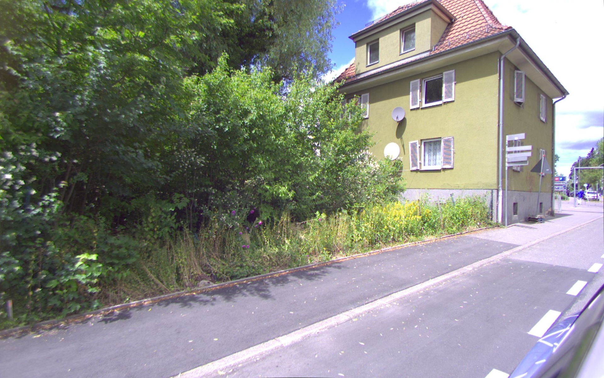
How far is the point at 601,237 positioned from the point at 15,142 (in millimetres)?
14253

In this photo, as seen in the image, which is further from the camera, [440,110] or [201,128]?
[440,110]

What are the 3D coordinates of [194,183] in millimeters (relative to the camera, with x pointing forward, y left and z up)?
(6175, 2048, 31)

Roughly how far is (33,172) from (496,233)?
11509 millimetres

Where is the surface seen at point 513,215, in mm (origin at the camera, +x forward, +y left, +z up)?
(12908, -8910, -1208)

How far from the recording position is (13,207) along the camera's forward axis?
10.5 feet

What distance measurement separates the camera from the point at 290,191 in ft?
19.8

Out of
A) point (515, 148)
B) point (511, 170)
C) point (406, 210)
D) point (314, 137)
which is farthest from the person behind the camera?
point (511, 170)

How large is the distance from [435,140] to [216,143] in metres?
11.2

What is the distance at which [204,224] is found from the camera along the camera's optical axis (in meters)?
5.72

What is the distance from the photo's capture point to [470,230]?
10.1 m

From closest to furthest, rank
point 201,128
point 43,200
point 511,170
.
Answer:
point 43,200, point 201,128, point 511,170

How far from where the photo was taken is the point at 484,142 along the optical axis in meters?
12.2

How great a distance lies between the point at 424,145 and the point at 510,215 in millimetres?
4389

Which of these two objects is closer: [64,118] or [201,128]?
[64,118]

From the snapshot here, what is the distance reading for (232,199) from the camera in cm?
589

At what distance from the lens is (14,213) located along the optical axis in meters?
3.59

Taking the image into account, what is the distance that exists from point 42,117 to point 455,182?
13.5 meters

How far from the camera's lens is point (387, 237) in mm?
7695

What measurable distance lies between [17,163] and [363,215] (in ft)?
21.4

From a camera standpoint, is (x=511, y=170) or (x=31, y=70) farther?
(x=511, y=170)

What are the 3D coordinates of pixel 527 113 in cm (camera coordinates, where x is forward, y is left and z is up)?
(1411, -1035, 310)

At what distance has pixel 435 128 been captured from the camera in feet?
45.2
